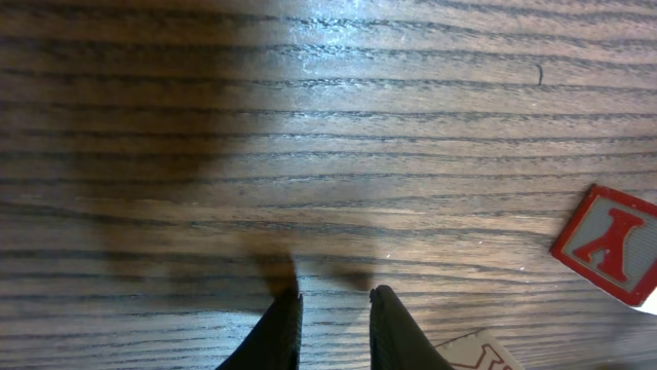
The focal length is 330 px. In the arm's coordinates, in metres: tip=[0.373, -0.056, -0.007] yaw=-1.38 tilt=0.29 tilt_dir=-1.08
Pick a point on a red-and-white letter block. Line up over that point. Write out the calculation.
Red-and-white letter block: at (606, 247)
Spot straight below the gripper: (323, 295)
Offset right in the image ≈ 0.089 m
Offset up in the image ≈ 0.010 m
Image right, in the arm's axes = (cos(yaw), sin(yaw)) = (cos(-1.38), sin(-1.38)) = (0.190, -0.982)
Image up, in the arm's axes = (-sin(yaw), cos(yaw)) = (0.982, 0.190)
Move = offset right × image right + offset up × image up = 0.089 × (0.190, -0.982) + 0.010 × (0.982, 0.190) = (0.027, -0.085) m
New position = tip + move = (0.373, -0.056) + (0.027, -0.085) = (0.400, -0.141) m
Distance to move = √(0.027² + (-0.085)²) = 0.089 m
Lined up before the move (within 0.02 m)? 0.089 ≥ 0.02, so no
